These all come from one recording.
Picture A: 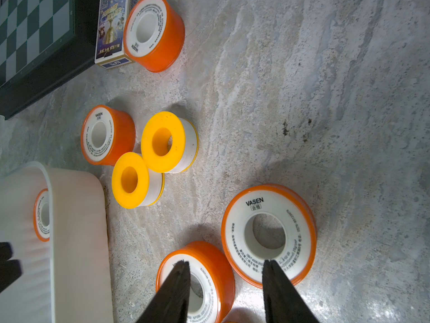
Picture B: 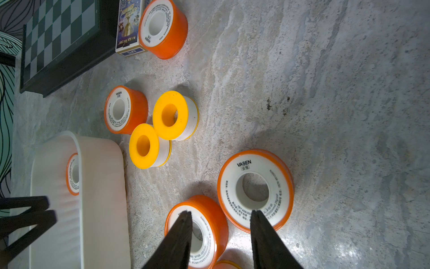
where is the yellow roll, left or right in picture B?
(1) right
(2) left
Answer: 2
